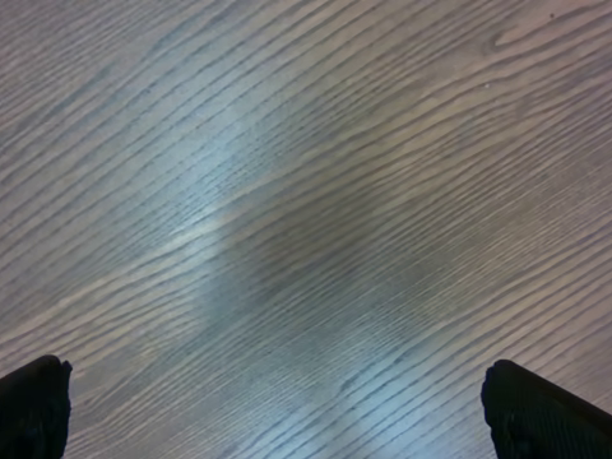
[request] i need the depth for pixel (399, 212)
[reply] Depth: 30.6 cm.
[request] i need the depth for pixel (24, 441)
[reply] Depth: 7.8 cm.
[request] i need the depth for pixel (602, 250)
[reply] Depth: 32.7 cm.
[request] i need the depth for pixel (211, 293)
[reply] Depth: 29.9 cm.
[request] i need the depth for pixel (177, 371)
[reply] Depth: 30.4 cm.
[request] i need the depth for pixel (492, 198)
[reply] Depth: 31.2 cm.
